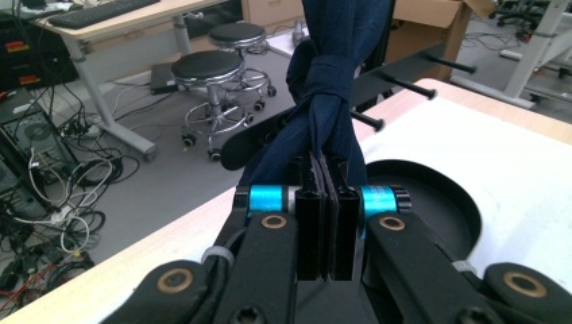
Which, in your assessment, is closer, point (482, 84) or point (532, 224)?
point (532, 224)

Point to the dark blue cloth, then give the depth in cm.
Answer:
[331,81], 10.7 cm

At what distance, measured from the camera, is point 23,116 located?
3.811 ft

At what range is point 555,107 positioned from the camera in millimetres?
1720

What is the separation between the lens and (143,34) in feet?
5.199

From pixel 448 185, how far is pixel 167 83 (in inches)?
80.87

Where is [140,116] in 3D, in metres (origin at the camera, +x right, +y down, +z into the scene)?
(-0.893, -0.278, 1.793)

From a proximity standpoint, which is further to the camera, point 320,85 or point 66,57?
point 66,57

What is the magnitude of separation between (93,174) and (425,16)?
1994 millimetres

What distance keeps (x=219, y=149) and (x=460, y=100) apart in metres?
1.113

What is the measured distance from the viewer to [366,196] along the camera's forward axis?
0.086 meters

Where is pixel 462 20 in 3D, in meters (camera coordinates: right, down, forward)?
(1.044, -0.838, 1.724)

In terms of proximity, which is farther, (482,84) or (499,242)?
(482,84)

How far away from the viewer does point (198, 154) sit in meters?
1.499

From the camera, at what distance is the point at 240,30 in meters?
1.608

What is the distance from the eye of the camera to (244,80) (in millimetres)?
1852

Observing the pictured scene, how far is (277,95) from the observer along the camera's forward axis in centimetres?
193.9

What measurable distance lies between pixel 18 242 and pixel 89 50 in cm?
91.9
